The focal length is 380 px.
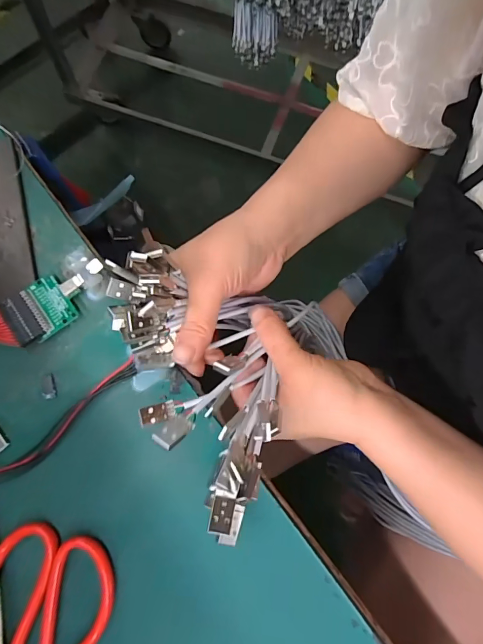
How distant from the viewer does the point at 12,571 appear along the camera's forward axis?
24.6 cm

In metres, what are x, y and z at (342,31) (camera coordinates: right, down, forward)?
(0.158, -0.449, 0.572)

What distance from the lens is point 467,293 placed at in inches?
8.11

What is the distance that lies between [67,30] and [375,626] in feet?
5.11

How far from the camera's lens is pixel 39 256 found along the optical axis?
28.1cm

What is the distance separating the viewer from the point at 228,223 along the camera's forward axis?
0.25 m

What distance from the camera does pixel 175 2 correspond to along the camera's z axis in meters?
1.15

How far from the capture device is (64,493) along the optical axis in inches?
9.83

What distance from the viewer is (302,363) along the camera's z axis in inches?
9.40

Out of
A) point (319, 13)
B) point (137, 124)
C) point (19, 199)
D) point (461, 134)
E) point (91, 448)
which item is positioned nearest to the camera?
point (461, 134)

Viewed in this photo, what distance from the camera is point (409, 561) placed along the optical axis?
420 millimetres

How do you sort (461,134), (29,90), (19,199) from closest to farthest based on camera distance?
(461,134) → (19,199) → (29,90)

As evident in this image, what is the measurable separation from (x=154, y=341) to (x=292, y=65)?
1352 mm

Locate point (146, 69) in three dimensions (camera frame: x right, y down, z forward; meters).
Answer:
(-0.274, -0.743, 1.136)

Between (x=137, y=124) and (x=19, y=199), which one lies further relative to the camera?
(x=137, y=124)

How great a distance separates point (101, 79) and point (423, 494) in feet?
4.23

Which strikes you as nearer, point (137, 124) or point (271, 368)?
point (271, 368)

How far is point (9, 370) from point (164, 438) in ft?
0.45

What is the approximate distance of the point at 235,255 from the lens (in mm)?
243

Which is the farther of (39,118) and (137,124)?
(39,118)

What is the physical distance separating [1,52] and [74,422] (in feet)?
5.47

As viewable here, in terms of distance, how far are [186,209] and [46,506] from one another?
110.7 centimetres

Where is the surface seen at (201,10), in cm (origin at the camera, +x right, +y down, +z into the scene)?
(-10.9, -90.5, 110.9)
